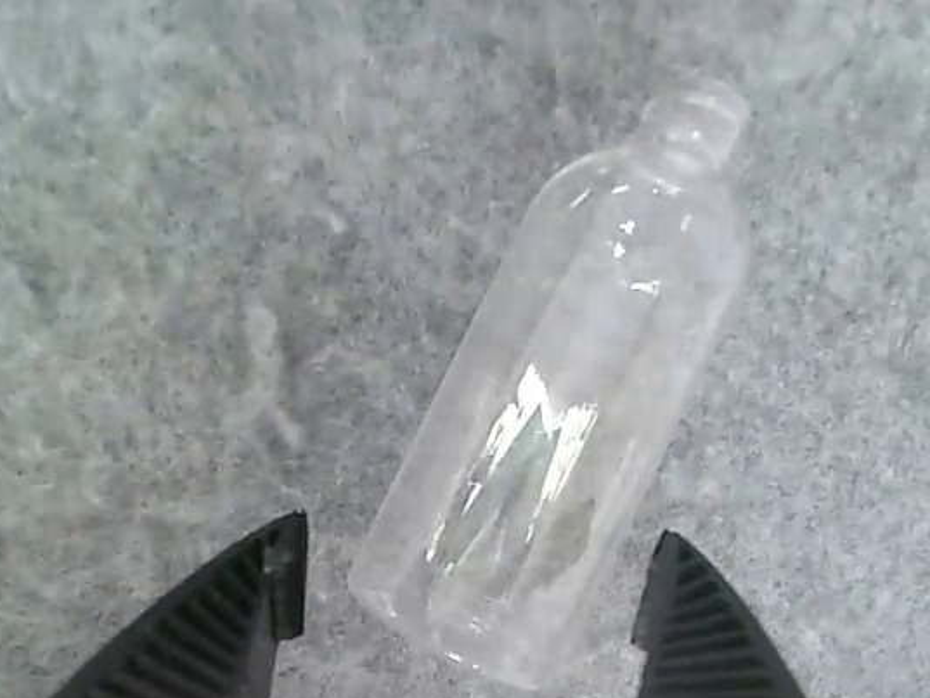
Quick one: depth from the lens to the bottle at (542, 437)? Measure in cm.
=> 17.3 cm.
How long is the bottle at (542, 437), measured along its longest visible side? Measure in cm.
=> 13.9 cm.
